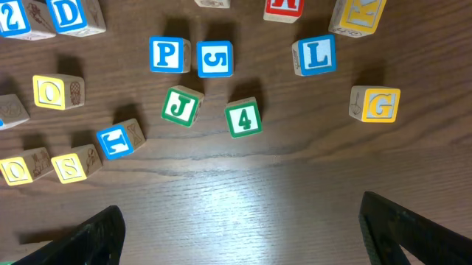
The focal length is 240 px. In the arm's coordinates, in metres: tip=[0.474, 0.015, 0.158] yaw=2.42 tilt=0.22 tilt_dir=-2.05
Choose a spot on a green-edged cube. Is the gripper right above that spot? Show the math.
Green-edged cube: pixel (184, 99)
Going straight down, the gripper lands at: (242, 138)
Error right in the picture ≈ -0.054 m
Error up in the picture ≈ 0.035 m
Picture right, in the arm's axes = (cos(yaw), sin(yaw)) = (cos(2.42), sin(2.42)) = (-0.751, 0.661)
Picture up, in the arm's axes = (-sin(yaw), cos(yaw)) = (-0.661, -0.751)
Move = error right · picture right + error up · picture up = -0.054 · (-0.751, 0.661) + 0.035 · (-0.661, -0.751) = (0.017, -0.062) m
Goal = tip + move = (0.474, 0.015) + (0.017, -0.062) = (0.491, -0.047) m
Length of the move = √(0.017² + (-0.062)²) = 0.064 m
Lined up (within 0.02 m)? 0.064 ≥ 0.02, so no
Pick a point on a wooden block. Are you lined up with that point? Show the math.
Wooden block: pixel (25, 168)
Going straight down, the gripper lands at: (242, 138)
Error right in the picture ≈ -0.227 m
Error up in the picture ≈ -0.037 m
Picture right, in the arm's axes = (cos(yaw), sin(yaw)) = (cos(2.42), sin(2.42)) = (-0.751, 0.661)
Picture up, in the arm's axes = (-sin(yaw), cos(yaw)) = (-0.661, -0.751)
Move = error right · picture right + error up · picture up = -0.227 · (-0.751, 0.661) + (-0.037) · (-0.661, -0.751) = (0.195, -0.122) m
Goal = tip + move = (0.474, 0.015) + (0.195, -0.122) = (0.669, -0.107) m
Length of the move = √(0.195² + (-0.122)²) = 0.230 m
Lined up (within 0.02 m)? 0.230 ≥ 0.02, so no
